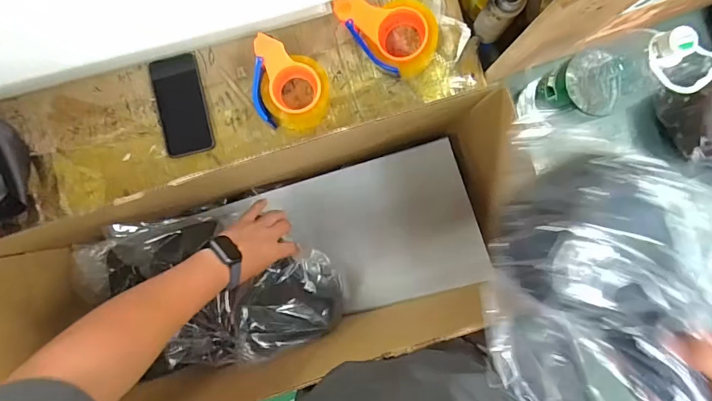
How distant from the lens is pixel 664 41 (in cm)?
46.3

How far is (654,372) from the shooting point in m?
0.387

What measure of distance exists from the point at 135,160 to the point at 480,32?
622 millimetres

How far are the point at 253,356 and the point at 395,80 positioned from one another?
1.687 feet

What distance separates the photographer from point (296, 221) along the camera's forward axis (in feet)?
2.673

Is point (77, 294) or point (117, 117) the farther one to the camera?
point (77, 294)

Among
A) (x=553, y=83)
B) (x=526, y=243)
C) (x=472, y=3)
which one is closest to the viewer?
(x=526, y=243)

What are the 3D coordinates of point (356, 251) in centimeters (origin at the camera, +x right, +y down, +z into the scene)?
(0.1, 10.2, 82.5)

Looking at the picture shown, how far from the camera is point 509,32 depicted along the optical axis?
0.684 metres

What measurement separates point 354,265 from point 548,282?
49.6 cm

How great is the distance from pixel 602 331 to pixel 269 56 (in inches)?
21.85

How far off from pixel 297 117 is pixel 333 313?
33.7 centimetres

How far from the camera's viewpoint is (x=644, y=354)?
385mm

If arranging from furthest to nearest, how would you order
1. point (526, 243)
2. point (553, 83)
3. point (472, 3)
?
point (472, 3) → point (553, 83) → point (526, 243)

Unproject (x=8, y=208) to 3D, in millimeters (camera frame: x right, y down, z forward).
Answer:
(-556, 13, 655)

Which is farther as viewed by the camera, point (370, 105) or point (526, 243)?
point (370, 105)

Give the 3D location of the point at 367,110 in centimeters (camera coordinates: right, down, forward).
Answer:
(1.9, -14.9, 67.9)

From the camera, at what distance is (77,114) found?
0.665m

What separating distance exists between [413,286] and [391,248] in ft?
0.275

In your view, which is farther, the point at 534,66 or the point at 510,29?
the point at 534,66

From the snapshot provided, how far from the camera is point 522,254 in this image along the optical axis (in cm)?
37.9

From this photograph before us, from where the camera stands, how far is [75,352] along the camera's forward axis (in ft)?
1.176

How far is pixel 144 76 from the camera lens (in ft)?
2.224
